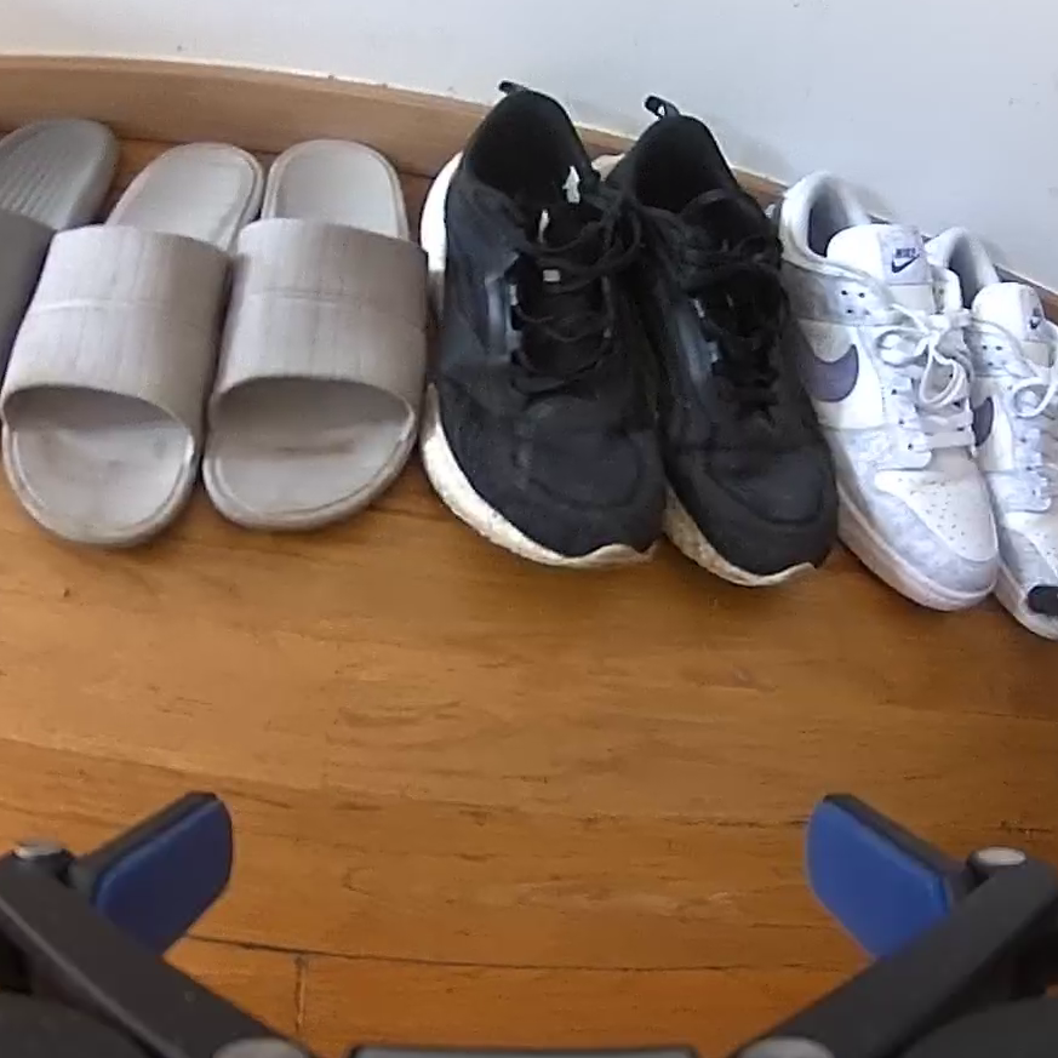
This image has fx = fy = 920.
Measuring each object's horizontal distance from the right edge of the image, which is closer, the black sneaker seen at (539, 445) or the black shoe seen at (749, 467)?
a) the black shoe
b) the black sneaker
a)
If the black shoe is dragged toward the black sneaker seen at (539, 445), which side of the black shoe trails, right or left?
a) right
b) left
a)
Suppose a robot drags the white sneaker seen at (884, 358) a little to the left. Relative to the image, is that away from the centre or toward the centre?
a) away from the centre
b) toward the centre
b)
